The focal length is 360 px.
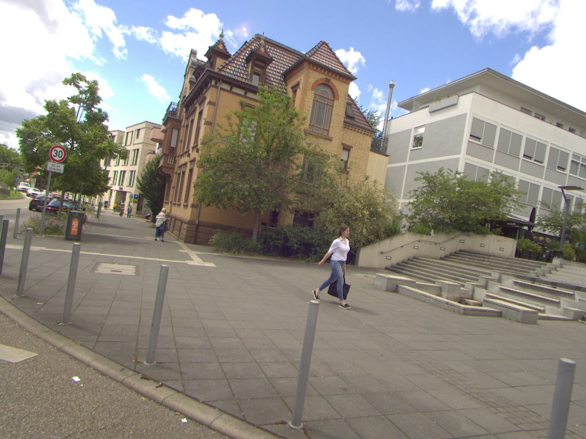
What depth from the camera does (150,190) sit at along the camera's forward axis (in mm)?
31357

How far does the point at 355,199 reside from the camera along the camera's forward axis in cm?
1885

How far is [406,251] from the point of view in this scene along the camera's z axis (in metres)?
19.0

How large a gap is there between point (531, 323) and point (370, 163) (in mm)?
18866

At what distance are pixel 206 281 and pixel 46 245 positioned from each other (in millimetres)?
6240

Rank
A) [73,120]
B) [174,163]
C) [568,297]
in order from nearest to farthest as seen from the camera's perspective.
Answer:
[568,297] < [73,120] < [174,163]

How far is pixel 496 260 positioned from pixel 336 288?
44.0 ft

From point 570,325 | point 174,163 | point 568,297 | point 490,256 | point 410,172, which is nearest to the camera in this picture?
point 570,325

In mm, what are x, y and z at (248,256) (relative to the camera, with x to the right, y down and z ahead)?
(-2030, 1645, 16573)

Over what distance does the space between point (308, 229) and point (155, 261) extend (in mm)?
8895

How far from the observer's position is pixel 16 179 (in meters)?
61.2

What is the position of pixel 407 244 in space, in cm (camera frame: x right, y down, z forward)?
(602, 125, 1895)

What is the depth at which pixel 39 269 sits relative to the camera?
7.31 m

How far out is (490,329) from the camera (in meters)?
7.49

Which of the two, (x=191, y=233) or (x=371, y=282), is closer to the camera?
(x=371, y=282)

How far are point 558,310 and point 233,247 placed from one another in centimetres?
1247

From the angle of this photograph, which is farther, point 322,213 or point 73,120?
point 322,213

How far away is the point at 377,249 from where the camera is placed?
18.3 meters

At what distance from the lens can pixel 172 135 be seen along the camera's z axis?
27.8 metres

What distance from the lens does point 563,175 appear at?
101ft

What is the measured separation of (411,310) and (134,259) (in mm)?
7823

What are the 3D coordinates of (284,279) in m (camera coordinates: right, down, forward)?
(-0.27, 1.74, 10.88)

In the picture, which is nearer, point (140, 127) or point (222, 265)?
point (222, 265)
